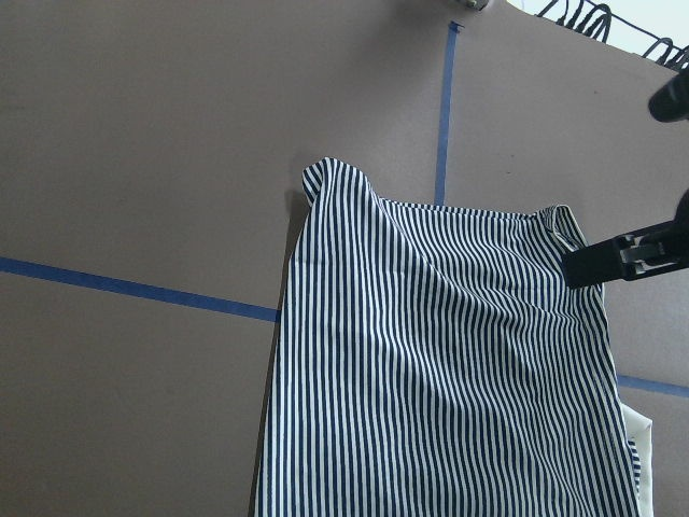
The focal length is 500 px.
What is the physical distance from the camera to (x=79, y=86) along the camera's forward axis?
0.397m

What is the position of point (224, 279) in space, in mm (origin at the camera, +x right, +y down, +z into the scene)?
(-93, 14, 388)

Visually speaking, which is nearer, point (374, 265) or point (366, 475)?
point (366, 475)

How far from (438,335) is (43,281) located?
303mm

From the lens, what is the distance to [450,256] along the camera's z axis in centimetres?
45.0

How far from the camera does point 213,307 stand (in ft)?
1.245

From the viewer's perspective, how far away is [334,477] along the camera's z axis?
368mm

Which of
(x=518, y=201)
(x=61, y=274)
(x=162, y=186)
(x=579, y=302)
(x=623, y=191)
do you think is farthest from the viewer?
(x=623, y=191)

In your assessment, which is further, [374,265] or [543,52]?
[543,52]

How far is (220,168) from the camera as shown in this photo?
16.25 inches

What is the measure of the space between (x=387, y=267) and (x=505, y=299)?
0.115 m

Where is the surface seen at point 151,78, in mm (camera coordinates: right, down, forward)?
(-161, -153, 417)

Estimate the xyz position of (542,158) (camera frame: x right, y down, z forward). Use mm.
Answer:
(205, -107, 522)

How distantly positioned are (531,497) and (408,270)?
0.206 m

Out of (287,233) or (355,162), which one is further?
(355,162)

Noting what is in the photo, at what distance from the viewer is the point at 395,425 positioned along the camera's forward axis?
0.390 m

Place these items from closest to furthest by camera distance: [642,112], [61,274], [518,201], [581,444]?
[61,274]
[581,444]
[518,201]
[642,112]

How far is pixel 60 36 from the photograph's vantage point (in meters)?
0.404

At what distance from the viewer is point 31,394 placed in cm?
32.9

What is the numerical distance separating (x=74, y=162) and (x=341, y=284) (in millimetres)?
225

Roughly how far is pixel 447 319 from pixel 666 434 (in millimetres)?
251

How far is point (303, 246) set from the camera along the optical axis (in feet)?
1.350

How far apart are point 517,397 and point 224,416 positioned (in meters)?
0.242
